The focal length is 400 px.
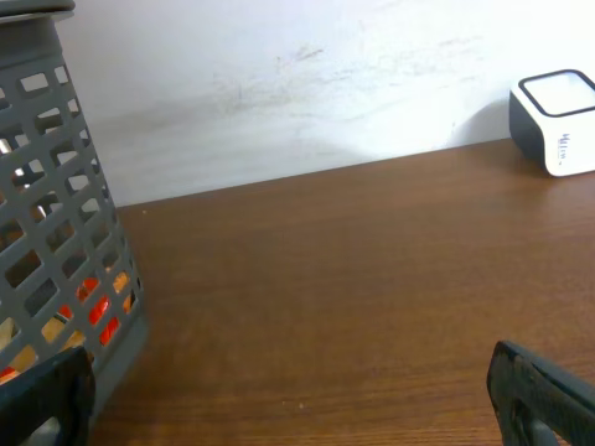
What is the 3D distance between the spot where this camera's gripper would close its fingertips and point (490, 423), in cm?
21.1

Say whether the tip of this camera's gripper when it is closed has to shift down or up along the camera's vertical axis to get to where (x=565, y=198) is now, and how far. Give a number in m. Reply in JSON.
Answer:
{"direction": "up", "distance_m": 0.059}

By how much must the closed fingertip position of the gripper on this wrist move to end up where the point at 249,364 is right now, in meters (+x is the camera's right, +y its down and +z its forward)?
(-0.037, 0.082, 0.232)

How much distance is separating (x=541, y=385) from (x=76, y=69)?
2.260 feet

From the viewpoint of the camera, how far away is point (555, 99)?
0.466 m

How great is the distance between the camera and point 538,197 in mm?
437

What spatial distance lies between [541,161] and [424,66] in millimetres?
195

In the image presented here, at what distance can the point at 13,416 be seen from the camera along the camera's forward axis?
0.069 meters

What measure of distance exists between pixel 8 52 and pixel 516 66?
0.562 meters

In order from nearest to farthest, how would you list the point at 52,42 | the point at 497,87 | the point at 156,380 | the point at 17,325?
the point at 17,325, the point at 52,42, the point at 156,380, the point at 497,87

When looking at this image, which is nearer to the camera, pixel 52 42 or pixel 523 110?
pixel 52 42

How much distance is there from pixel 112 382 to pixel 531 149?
526 mm

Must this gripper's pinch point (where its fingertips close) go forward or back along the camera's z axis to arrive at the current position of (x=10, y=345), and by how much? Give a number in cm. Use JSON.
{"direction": "forward", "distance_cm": 14.5}

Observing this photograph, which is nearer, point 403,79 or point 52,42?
point 52,42

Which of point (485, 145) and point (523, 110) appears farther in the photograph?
point (485, 145)

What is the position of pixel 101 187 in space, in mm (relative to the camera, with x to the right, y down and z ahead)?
(-161, -29, 327)

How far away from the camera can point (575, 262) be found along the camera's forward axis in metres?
0.343

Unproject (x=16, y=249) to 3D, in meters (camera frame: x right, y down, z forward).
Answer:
(-0.176, 0.017, 0.249)

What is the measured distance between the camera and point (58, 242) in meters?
0.291

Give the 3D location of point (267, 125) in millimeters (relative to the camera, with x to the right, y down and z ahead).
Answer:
(-46, -147, 608)

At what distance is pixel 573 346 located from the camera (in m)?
0.275

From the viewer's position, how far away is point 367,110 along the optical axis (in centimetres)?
58.3

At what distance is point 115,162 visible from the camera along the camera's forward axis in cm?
66.4

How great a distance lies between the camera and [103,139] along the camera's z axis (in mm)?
644

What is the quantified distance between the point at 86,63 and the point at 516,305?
2.066ft

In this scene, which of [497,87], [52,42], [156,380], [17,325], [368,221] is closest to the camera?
[17,325]

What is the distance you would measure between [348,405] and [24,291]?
0.225m
